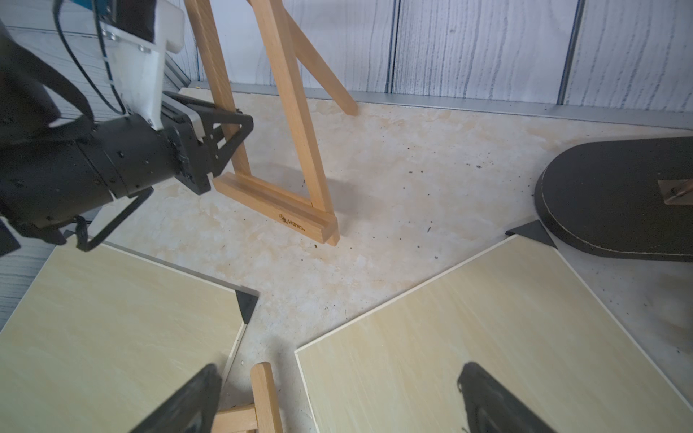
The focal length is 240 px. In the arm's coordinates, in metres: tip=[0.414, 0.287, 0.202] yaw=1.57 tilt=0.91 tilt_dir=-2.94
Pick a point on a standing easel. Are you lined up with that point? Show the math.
Standing easel: pixel (291, 112)
Where the gripper would land if lowered straight down: (387, 353)
Error right in the picture ≈ -0.058 m
Error up in the picture ≈ 0.181 m
Picture right, in the arm's axes = (cos(yaw), sin(yaw)) = (cos(1.57), sin(1.57)) = (0.001, 1.000)
Picture up, in the arm's axes = (-sin(yaw), cos(yaw)) = (-1.000, 0.001)
Move = error right * picture right + error up * picture up = -0.058 * (0.001, 1.000) + 0.181 * (-1.000, 0.001) = (-0.181, -0.058) m
Target = tip + move = (0.414, 0.287) + (-0.181, -0.058) = (0.233, 0.229) m
Length of the move = sqrt((-0.181)^2 + (-0.058)^2) = 0.190 m
Lined up (within 0.02 m)? 0.190 >= 0.02, so no
